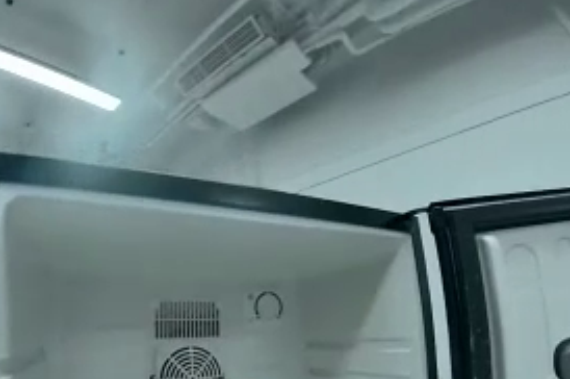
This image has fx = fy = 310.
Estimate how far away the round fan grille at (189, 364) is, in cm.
39.2
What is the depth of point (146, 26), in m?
2.381
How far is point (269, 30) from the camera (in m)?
2.007
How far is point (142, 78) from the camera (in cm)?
296.1
